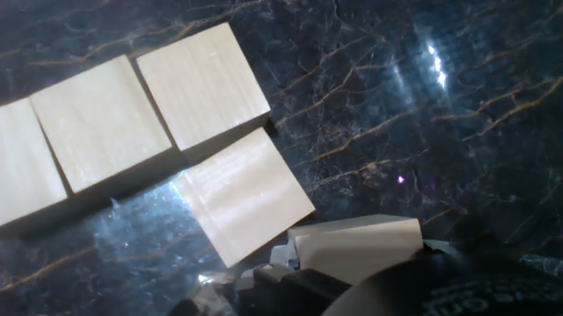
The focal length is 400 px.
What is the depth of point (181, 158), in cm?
25.5
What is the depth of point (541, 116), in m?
0.318
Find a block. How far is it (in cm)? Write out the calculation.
Location: (243, 193)
Endpoints: (199, 224), (287, 167)
Size in pixels = sqrt((287 - 199)**2 + (224 - 167)**2) = 105 px
Actual size ~ 5.9 cm
Distance from the camera = focal length * actual size / size in pixels = 400 * 5.9 / 105 = 22.5 cm
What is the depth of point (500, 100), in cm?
31.6
